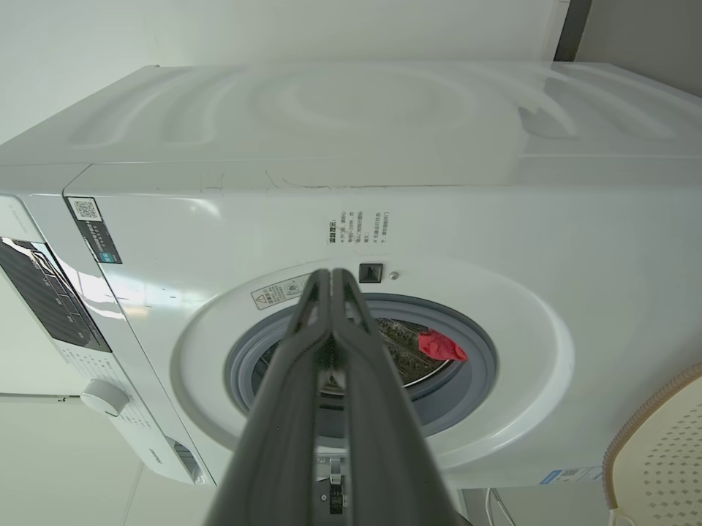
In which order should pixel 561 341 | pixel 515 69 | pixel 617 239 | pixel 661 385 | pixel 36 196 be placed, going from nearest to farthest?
1. pixel 36 196
2. pixel 617 239
3. pixel 561 341
4. pixel 661 385
5. pixel 515 69

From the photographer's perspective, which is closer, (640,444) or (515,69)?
(640,444)

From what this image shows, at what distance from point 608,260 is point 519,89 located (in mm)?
307

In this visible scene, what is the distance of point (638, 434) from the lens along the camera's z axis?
18.28 inches

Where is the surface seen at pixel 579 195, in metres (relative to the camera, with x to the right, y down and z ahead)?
(0.175, -0.052, 0.286)

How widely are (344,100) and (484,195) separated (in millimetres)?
263

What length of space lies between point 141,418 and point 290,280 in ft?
1.102

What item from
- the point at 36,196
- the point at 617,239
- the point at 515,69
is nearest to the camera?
the point at 36,196

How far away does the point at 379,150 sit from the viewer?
1.070 ft

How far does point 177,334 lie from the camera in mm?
367

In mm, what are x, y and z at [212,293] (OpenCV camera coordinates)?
(-130, 28, 330)

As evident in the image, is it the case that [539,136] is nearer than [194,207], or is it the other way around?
[194,207]

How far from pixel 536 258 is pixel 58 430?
155.4cm

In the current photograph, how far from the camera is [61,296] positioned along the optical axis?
33.5 cm

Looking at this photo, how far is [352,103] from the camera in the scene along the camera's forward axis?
449 mm

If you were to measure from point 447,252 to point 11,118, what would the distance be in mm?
968

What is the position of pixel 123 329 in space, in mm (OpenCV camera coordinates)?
(-237, 69, 360)

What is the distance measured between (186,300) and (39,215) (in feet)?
0.449

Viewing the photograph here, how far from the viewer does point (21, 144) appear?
0.322m

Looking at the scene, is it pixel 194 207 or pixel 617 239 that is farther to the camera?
pixel 617 239

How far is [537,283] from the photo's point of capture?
33.9cm

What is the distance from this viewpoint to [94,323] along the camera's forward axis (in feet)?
1.168

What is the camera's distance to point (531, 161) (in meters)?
0.313
